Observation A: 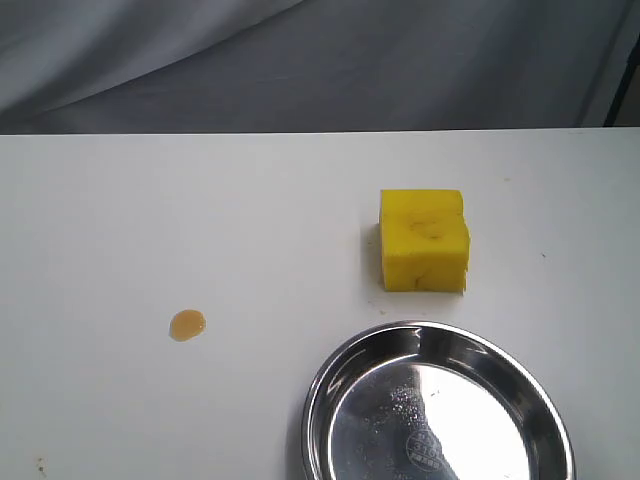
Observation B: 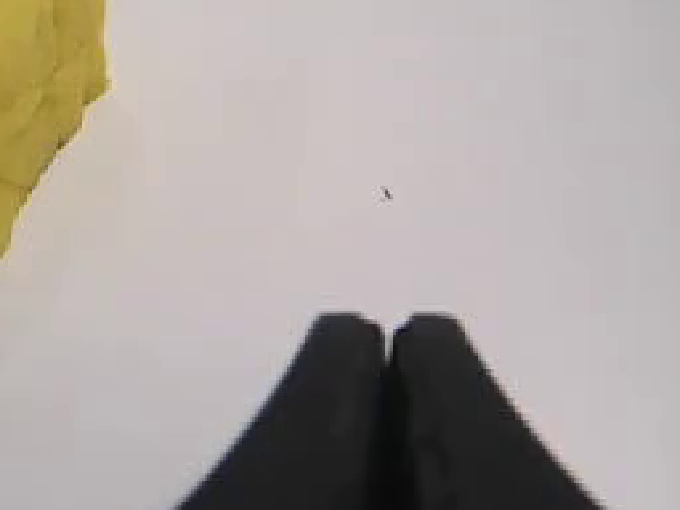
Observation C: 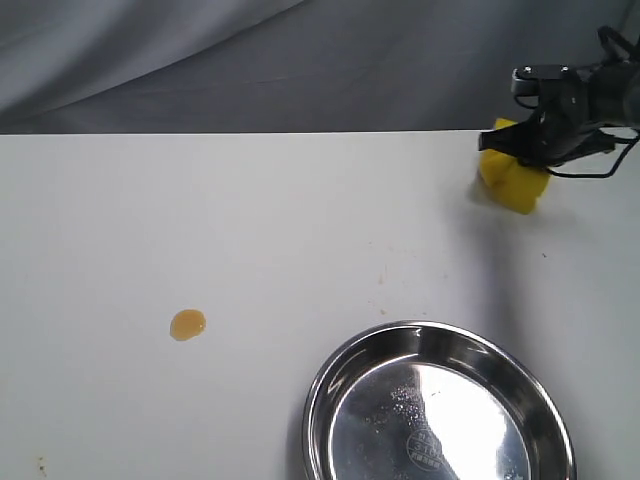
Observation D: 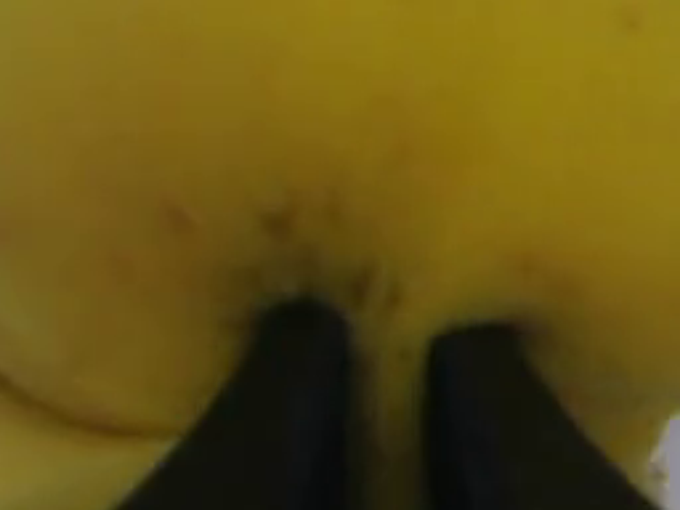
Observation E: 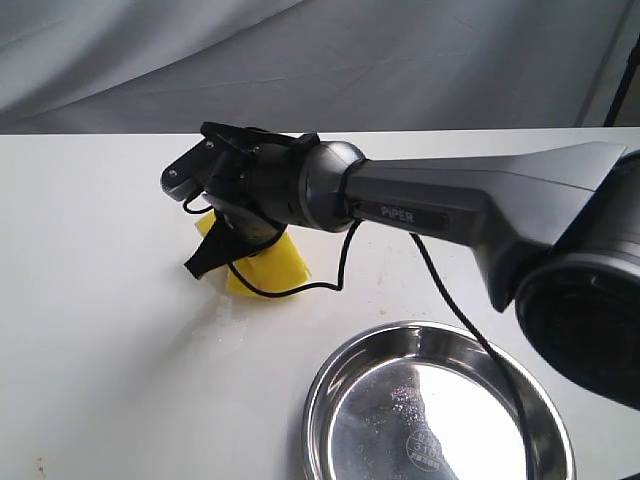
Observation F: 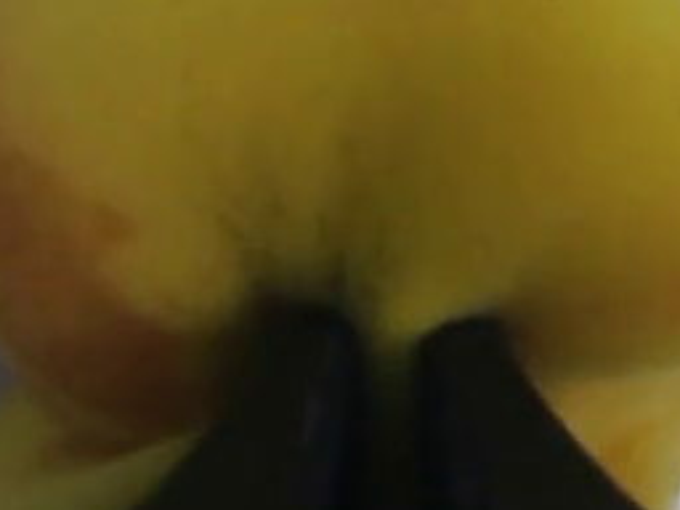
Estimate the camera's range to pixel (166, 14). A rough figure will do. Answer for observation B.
Roughly 21 inches.
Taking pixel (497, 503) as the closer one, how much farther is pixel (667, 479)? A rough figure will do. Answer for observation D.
About 3 inches.
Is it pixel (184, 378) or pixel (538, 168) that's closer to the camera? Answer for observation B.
It's pixel (184, 378).
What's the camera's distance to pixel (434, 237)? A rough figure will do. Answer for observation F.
Looks like 5 inches.
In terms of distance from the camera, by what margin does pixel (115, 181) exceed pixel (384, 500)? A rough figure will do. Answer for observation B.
Pixel (115, 181) is 13 inches farther back.
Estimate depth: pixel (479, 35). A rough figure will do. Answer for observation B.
Depth: 21 inches.
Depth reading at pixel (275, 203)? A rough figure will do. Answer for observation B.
That's 17 inches.
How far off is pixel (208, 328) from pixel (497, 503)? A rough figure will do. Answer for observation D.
Looks like 2 inches.
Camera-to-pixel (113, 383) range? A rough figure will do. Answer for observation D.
It's about 5 inches away.
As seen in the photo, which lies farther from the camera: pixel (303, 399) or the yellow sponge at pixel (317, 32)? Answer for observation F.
The yellow sponge at pixel (317, 32) is farther.
